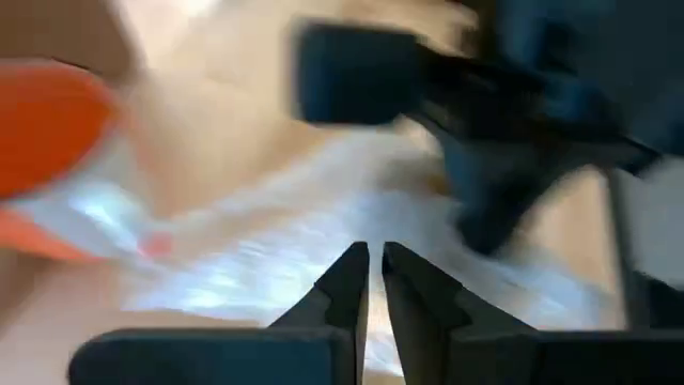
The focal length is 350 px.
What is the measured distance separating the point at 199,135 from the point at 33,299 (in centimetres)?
16.4

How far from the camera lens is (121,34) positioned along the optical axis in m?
0.285

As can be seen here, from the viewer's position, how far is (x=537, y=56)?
0.119 meters

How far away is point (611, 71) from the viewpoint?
11.3 centimetres

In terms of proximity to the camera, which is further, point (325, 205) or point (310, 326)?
point (325, 205)

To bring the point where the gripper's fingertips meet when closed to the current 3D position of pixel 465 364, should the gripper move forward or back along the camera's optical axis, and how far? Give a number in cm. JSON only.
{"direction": "back", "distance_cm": 5.8}

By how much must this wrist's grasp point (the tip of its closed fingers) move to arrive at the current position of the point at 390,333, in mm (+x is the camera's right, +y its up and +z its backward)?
(20, -73, -121)

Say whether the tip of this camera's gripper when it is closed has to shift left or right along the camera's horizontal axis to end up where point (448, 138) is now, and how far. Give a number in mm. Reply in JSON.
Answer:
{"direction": "right", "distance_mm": 34}

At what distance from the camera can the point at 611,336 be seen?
0.114 ft

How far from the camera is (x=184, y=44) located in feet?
1.207

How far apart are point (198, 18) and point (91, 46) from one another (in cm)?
16.1

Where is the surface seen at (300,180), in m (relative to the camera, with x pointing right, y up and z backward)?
(-0.035, 0.013, -0.277)

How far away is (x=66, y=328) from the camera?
21.4 centimetres

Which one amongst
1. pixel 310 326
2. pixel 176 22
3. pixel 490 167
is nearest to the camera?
pixel 310 326

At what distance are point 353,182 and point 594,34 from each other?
0.183 metres

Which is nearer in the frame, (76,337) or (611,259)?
(76,337)

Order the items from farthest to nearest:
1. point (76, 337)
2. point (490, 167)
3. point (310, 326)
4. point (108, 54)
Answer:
point (108, 54) > point (76, 337) > point (490, 167) > point (310, 326)

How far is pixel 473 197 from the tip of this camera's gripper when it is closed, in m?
0.070

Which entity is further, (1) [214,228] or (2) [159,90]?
(2) [159,90]

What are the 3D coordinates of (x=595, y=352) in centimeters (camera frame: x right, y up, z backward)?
(2.5, -1.6, -3.5)

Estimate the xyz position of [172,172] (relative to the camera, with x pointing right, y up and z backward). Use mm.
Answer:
(-141, 19, -281)

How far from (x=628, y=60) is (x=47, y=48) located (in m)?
0.320

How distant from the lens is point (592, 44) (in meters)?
0.112

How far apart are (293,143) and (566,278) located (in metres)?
0.250

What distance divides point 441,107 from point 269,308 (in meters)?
0.163

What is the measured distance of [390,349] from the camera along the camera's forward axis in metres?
0.226

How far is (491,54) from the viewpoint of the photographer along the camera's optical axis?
0.423 feet
